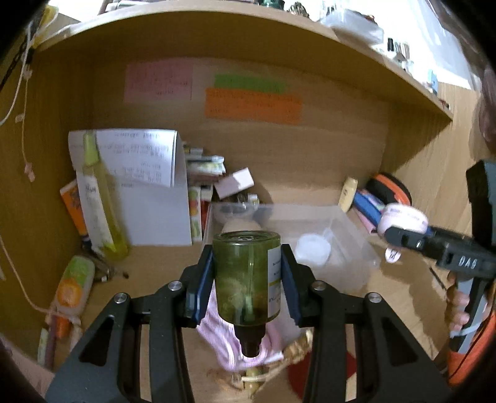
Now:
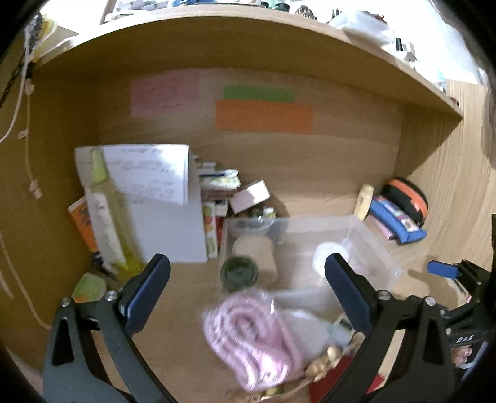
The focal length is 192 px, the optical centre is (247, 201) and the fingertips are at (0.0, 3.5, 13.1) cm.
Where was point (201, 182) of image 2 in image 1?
[188, 167]
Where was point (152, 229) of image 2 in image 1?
[140, 212]
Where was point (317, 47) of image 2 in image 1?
[307, 43]
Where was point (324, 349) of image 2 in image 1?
[302, 331]
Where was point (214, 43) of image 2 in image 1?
[209, 35]
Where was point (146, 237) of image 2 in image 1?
[134, 220]
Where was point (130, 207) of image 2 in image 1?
[119, 190]
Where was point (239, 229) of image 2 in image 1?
[223, 214]
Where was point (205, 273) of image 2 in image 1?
[190, 256]
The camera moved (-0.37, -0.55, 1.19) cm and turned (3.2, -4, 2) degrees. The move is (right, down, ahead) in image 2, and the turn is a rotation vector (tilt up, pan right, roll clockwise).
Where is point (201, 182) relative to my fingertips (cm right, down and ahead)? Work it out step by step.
In image 1: (188, 167)
Lens distortion: small
With the camera's turn undone = (188, 167) rotated by (-3.2, 4, -2) degrees = (202, 180)
Disparity in y = 180 - 182 = -2 px, too small to triangulate
Depth ≈ 29.4 cm
Right of the camera ≈ -7.3 cm
Down from the camera ≈ -3.1 cm
From the fingertips = (right, down, depth) - fingertips = (-7.3, -3.1, 29.4) - (0.0, 3.5, 13.1) = (-7.3, -6.6, 16.3) cm
If I closed now, would that point be between the fingertips? no
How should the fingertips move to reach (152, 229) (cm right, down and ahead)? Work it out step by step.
In image 1: (140, 212)
Lens distortion: too large to triangulate
Depth ≈ 28.4 cm
Right of the camera ≈ -15.5 cm
Down from the camera ≈ 4.5 cm
From the fingertips = (right, down, depth) - fingertips = (-15.5, 4.5, 28.4) - (0.0, 3.5, 13.1) = (-15.5, 1.0, 15.3) cm
If I closed now, would that point be between the fingertips? no
